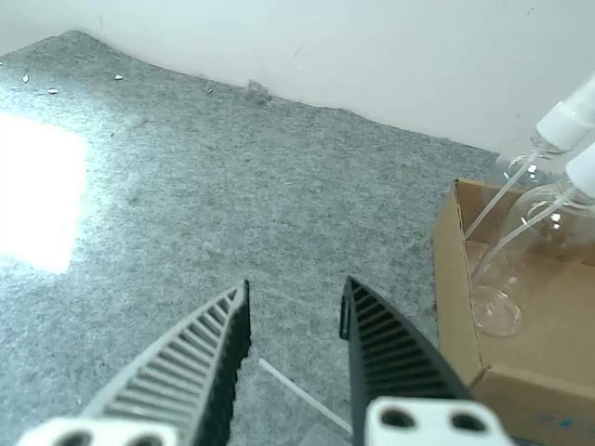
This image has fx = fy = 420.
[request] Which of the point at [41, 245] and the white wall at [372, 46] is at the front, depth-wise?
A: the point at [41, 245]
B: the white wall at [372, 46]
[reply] A
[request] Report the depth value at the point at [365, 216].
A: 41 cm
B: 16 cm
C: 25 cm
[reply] A
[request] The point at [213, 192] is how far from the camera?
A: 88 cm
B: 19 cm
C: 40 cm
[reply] C
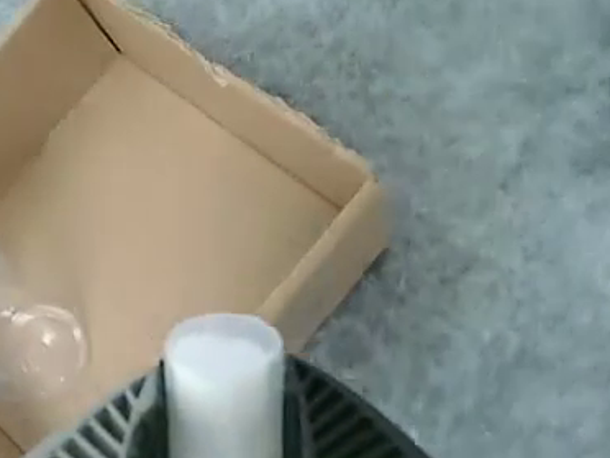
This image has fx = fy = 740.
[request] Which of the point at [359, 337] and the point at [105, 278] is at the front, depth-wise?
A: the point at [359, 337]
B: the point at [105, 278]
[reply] A
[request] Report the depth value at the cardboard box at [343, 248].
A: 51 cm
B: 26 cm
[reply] B
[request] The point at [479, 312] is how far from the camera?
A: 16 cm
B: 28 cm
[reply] B
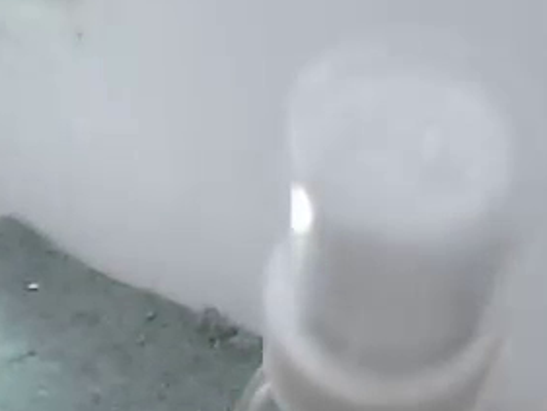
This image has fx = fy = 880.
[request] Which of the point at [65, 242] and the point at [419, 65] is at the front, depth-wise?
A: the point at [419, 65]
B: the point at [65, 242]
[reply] A
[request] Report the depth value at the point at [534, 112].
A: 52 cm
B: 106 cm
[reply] A
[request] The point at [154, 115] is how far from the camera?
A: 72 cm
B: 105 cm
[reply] A
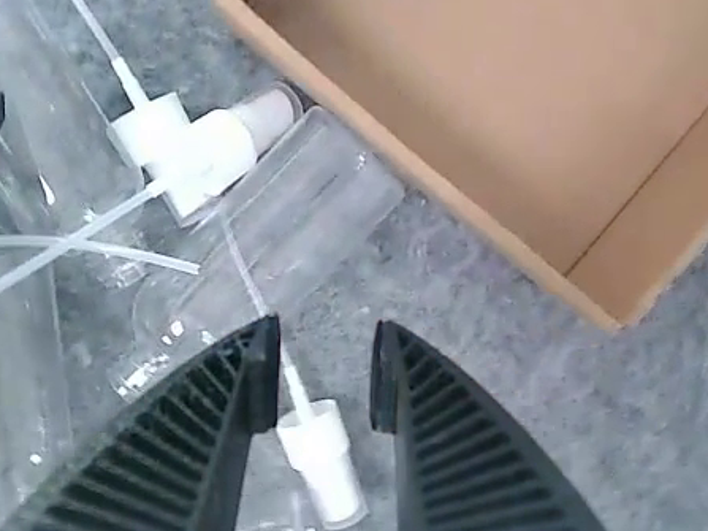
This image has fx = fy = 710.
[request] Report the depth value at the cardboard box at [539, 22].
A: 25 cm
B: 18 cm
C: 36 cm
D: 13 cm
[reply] A
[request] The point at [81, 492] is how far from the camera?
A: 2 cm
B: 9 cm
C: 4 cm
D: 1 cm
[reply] B
